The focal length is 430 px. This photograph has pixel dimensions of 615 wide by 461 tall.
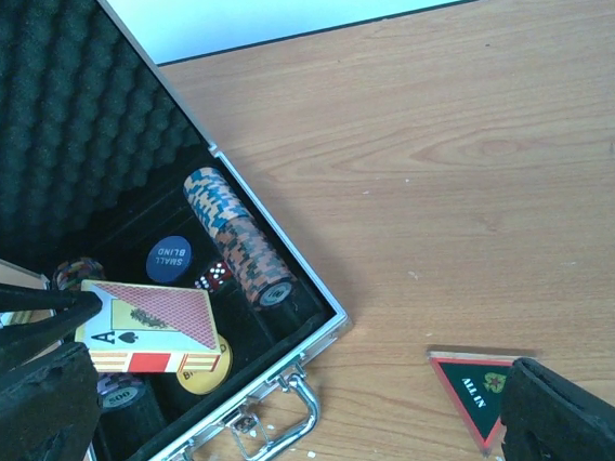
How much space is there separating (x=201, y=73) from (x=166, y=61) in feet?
0.287

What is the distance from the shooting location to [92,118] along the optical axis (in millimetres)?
318

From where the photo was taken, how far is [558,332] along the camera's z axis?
27.1 cm

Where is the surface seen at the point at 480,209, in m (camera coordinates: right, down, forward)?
(0.132, -0.016, 0.325)

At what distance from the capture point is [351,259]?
1.112 feet

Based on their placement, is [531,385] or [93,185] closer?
[531,385]

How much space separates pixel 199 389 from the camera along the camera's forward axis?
1.029 ft

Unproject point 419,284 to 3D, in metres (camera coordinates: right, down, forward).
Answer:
(0.082, 0.039, 0.313)

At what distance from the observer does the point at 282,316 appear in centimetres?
31.4

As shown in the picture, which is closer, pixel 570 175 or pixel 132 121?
pixel 570 175

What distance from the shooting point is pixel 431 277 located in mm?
312

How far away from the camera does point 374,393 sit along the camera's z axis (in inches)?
11.28

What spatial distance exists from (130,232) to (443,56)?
0.340m

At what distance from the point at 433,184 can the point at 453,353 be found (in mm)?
136

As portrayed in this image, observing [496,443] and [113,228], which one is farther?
[113,228]

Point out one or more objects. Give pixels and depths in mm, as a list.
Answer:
- open silver aluminium case (50, 130): 305 mm

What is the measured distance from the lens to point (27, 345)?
0.733ft

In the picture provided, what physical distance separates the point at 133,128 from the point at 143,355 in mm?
185
